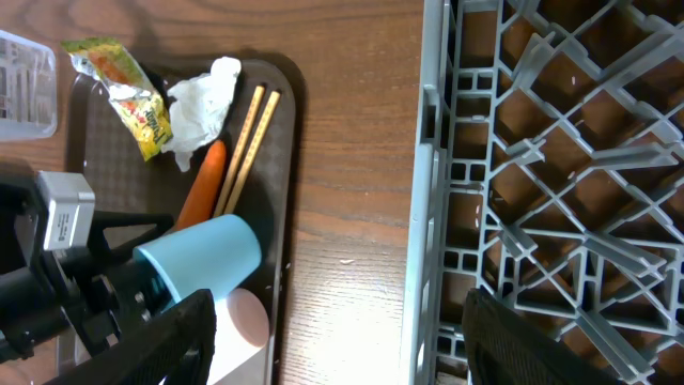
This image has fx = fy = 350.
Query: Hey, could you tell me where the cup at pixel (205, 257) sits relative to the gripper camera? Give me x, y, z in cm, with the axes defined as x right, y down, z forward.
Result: -10.2, 5.1, 26.5
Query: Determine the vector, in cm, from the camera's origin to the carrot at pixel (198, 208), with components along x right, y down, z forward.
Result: -13.4, 1.7, 33.1
